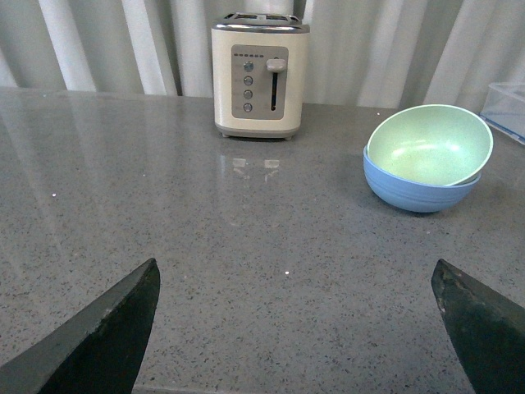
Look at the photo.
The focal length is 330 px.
[request] Where's the blue bowl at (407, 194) relative to the claw, left or right? Answer in a sentence.
[reply] Measured against the claw, the blue bowl lies right.
[request] What is the remaining forward travel for the fingers to reach the blue bowl? Answer in a sentence.
[reply] The axial distance from the jaws to the blue bowl is 25.6 cm.
